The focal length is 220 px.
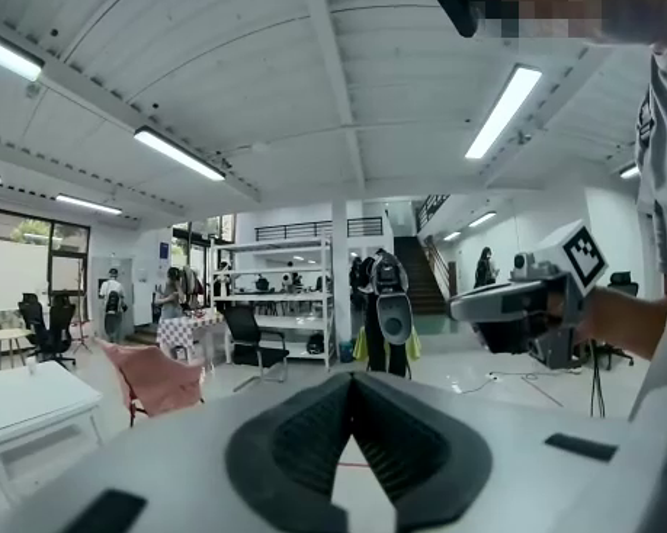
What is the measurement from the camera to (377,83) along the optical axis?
147.2cm

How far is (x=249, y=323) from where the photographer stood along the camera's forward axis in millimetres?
2355

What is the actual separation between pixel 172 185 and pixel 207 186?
22.59 inches

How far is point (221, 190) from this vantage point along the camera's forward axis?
3.46 m

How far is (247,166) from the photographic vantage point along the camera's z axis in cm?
277.8

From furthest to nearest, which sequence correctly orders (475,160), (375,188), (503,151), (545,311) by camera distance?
(375,188) > (475,160) > (503,151) > (545,311)

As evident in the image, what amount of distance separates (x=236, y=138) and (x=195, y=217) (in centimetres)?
258.0

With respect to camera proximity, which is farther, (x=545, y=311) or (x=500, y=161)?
(x=500, y=161)

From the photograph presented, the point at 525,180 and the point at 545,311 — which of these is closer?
the point at 545,311

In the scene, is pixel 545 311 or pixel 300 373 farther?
pixel 300 373

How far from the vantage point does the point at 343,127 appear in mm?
1877

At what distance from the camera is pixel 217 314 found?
296.7 cm

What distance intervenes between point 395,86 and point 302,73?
771mm

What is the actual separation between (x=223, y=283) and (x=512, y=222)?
18.139 ft

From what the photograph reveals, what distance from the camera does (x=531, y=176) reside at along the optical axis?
2.63 metres

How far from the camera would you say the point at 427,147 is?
2.39 m

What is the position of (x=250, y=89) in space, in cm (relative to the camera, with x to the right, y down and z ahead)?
(-71.2, -148.5, 148.8)

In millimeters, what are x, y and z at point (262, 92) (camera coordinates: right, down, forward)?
(-624, -1486, 1539)

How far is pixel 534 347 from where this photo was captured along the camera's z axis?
18.3cm

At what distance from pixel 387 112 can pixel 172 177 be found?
3076 mm

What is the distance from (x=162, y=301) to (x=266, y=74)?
301.2cm

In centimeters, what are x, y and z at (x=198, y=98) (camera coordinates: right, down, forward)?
(-119.6, -146.3, 146.6)

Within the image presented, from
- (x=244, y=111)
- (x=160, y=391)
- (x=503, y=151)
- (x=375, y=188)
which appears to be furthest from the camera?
(x=375, y=188)
